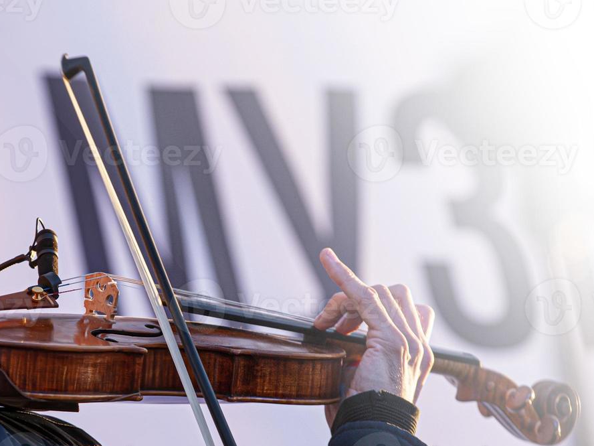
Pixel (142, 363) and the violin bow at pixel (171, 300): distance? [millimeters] Just about 128 millimeters.
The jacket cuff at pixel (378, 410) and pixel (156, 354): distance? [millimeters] Just about 229 millimeters.
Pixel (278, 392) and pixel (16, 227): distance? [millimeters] Just about 605 millimeters.
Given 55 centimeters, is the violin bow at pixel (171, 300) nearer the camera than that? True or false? false
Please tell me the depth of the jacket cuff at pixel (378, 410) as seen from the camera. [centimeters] Its depth is about 105.7 centimeters.
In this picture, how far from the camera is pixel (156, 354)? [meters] Close to 1.112 meters.
